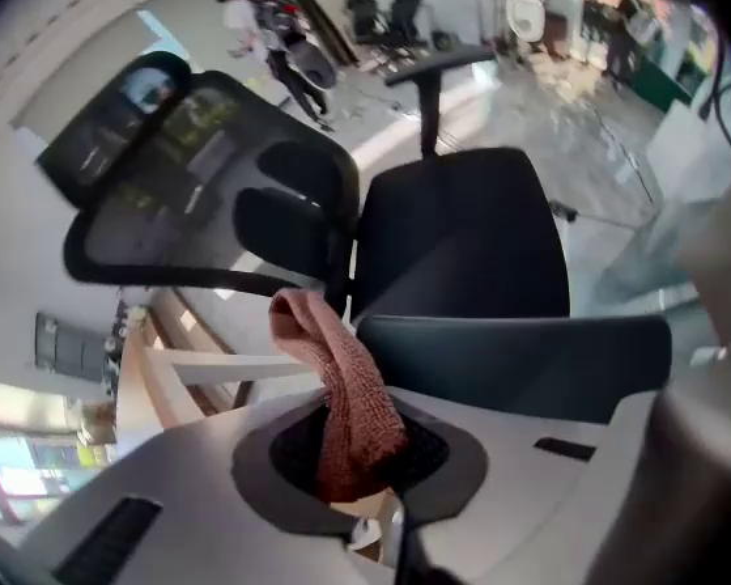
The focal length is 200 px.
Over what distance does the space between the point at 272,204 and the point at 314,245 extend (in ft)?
0.416

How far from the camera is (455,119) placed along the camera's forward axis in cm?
114.1

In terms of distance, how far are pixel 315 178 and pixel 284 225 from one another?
14.6cm

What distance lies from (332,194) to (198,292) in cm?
174.1

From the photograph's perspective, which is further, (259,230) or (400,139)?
(400,139)

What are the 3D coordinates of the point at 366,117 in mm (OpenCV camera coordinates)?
(37, -1589, 1435)

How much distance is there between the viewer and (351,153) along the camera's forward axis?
131.3 centimetres

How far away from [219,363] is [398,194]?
2.024ft

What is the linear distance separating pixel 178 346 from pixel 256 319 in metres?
0.834

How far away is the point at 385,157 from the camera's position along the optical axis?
1198mm

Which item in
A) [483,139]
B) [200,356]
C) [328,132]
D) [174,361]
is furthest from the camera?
[328,132]

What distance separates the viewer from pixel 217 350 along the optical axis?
3.442 feet

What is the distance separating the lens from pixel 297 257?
38.9cm

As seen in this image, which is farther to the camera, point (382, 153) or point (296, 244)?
point (382, 153)

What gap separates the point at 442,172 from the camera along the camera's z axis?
45.1 centimetres

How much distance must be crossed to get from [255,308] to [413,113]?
1956 millimetres

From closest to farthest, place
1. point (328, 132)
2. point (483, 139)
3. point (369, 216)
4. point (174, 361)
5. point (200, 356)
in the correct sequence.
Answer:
1. point (174, 361)
2. point (200, 356)
3. point (369, 216)
4. point (483, 139)
5. point (328, 132)

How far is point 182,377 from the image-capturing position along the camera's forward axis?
278 mm

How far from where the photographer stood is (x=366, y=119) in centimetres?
141.8

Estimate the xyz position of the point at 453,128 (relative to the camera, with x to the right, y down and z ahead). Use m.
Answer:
(0.648, -1.167, 1.118)

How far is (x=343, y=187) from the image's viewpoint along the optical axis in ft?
1.582

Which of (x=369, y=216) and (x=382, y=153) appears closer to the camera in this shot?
(x=369, y=216)

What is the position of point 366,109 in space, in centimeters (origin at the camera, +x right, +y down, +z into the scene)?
(4.1, -175.8, 148.4)
